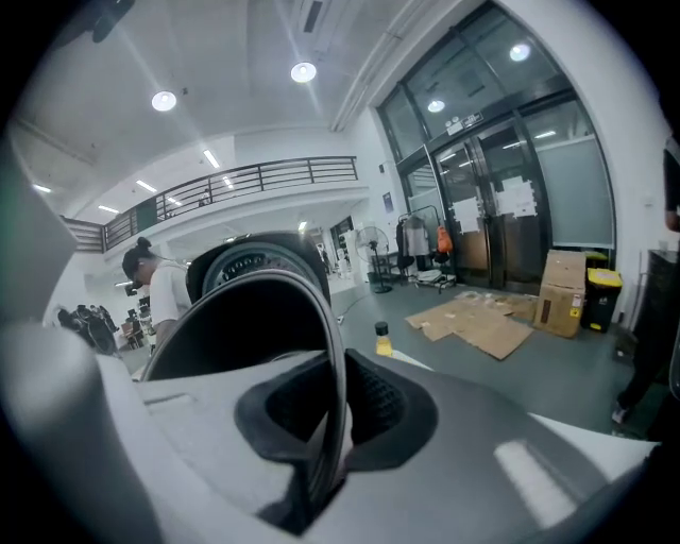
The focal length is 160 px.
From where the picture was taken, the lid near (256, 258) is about 0.3 meters away.
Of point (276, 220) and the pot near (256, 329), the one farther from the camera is point (276, 220).
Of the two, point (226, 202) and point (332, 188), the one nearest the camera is point (226, 202).
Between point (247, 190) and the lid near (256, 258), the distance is 4.2 meters.
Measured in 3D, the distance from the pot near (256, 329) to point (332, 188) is 4.2 meters.
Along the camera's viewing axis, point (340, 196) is 3.9 meters out.
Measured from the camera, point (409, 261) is 3.4 meters away.
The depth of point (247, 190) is 3.3 meters.
